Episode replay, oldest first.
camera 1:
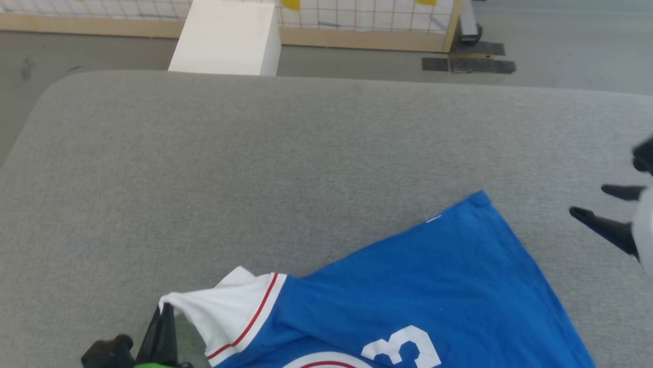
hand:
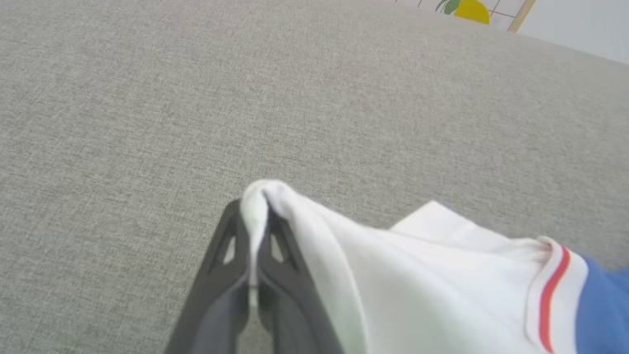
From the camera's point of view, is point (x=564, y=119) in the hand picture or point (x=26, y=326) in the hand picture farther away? point (x=564, y=119) in the hand picture
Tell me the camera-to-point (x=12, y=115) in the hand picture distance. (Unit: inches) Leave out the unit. 6.9
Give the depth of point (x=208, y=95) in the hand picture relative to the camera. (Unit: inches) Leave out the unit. 8.6
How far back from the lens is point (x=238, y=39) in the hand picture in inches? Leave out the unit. 10.6
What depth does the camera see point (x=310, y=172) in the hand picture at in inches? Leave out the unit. 7.8
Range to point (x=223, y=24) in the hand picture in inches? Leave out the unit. 11.1
